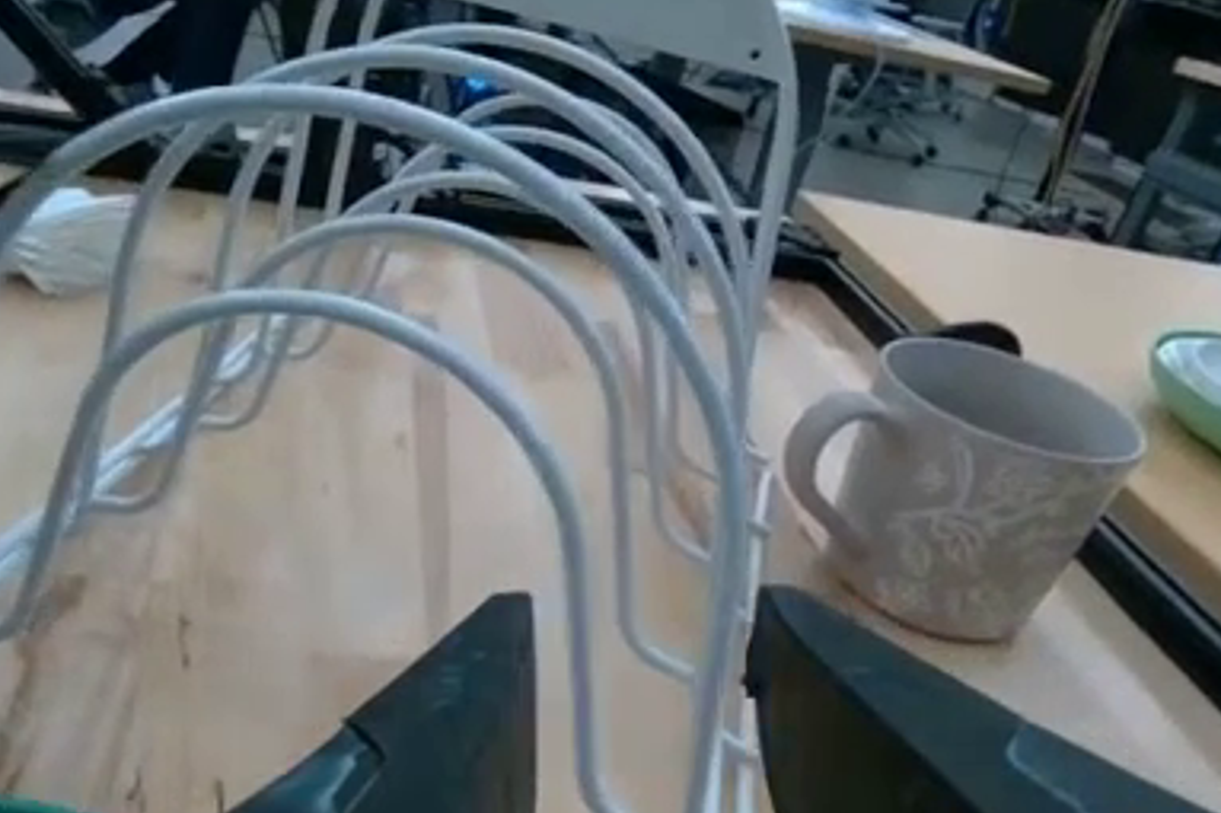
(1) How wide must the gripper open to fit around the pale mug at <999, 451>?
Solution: The physical width of the pale mug at <999, 451> comes out to 11.2 cm.
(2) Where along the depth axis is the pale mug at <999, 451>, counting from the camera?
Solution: Seen from the camera, the pale mug at <999, 451> lies at a depth of 36.6 cm.
